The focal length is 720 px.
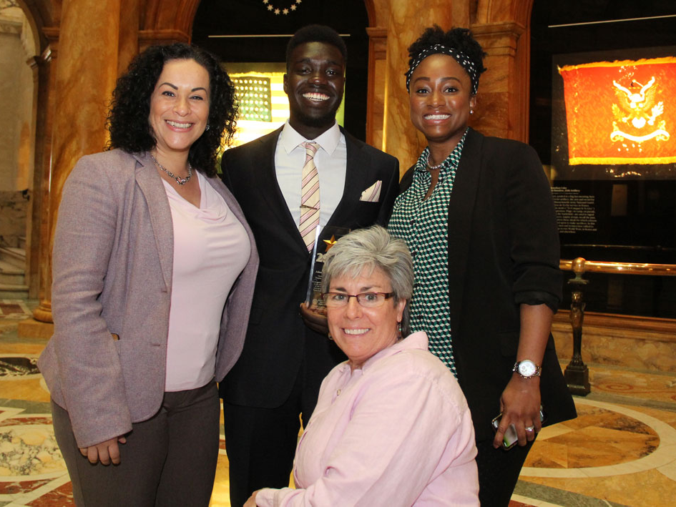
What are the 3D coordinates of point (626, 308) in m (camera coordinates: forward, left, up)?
(7.88, -3.18, -0.61)

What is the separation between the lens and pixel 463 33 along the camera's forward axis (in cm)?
215

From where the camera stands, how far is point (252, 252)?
7.82 feet

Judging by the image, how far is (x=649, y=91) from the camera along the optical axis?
7846 millimetres

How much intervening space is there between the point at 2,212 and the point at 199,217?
1390 centimetres

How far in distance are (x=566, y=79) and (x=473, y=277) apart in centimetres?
688

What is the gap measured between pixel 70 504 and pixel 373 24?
683 centimetres

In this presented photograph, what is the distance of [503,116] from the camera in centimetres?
796

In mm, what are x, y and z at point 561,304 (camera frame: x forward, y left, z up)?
(8135, -2544, -585)

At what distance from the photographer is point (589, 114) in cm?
816

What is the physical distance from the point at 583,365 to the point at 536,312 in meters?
4.77

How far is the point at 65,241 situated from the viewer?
1922mm

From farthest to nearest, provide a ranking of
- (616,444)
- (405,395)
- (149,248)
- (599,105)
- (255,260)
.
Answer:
(599,105) > (616,444) > (255,260) > (149,248) > (405,395)

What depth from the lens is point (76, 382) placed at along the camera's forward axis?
1899mm

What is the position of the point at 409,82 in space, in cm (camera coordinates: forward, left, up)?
(230, -23, 55)

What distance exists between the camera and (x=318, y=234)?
230cm

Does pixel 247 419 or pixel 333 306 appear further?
pixel 247 419

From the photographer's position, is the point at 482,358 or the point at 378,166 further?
the point at 378,166

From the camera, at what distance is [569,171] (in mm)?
8219

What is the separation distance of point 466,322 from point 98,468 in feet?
3.62

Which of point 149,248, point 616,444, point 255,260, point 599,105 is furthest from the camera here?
point 599,105

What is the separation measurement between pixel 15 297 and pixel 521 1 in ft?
30.0

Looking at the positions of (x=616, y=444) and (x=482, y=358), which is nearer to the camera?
(x=482, y=358)
